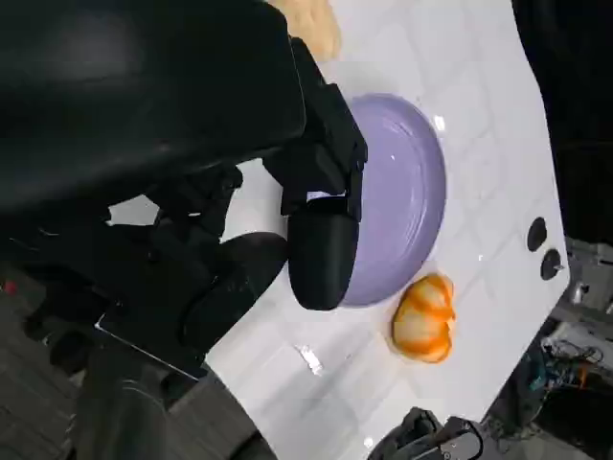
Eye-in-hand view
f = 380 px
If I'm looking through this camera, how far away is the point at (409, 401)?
451 millimeters
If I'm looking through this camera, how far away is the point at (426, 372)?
460 millimeters
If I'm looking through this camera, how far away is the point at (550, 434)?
1498 millimeters
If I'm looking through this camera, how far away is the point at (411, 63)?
353 millimeters
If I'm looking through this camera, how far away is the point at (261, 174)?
285 millimeters
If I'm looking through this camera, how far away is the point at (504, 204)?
493 millimeters
